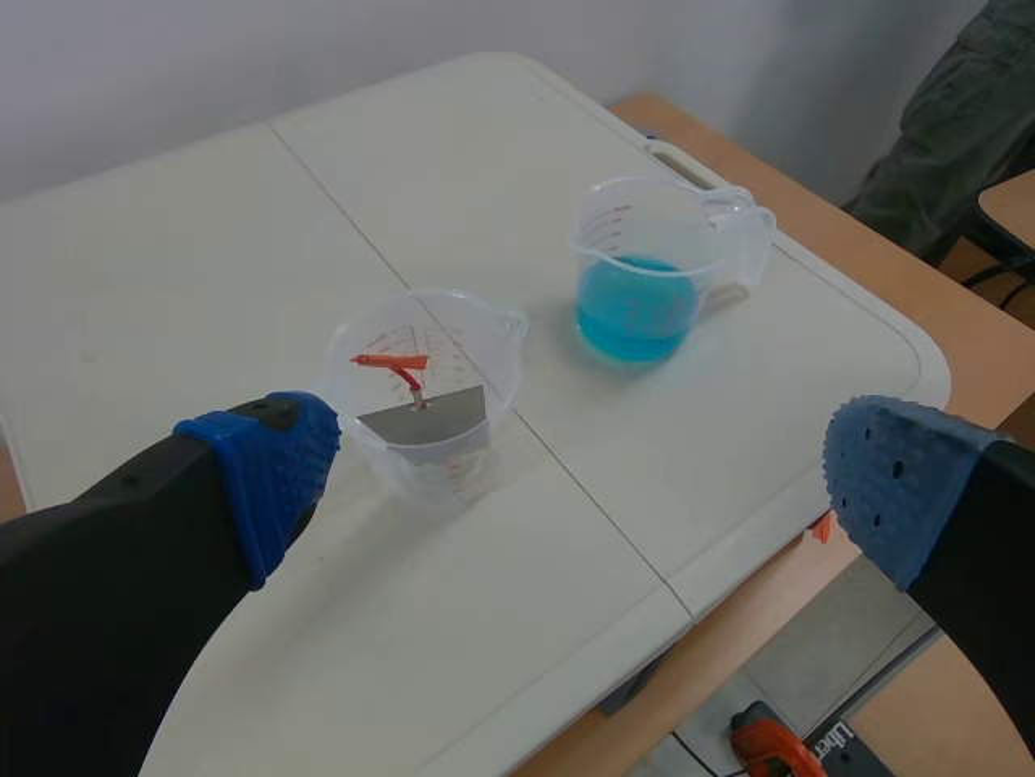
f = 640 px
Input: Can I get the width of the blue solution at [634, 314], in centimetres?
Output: I'd say 7 cm.
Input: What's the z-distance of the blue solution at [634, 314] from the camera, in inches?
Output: 15 in, roughly.
